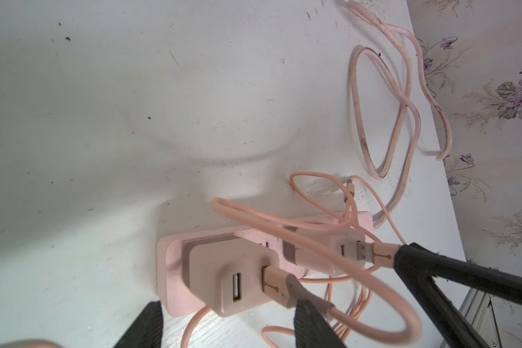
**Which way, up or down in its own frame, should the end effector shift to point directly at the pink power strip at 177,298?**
In gripper coordinates, the vertical direction toward the pink power strip at 177,298 is down.

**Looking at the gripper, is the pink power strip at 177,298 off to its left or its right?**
To line up with the pink power strip at 177,298, the gripper must shift left.

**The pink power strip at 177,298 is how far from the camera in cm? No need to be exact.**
In this image, the depth of the pink power strip at 177,298 is roughly 15 cm.

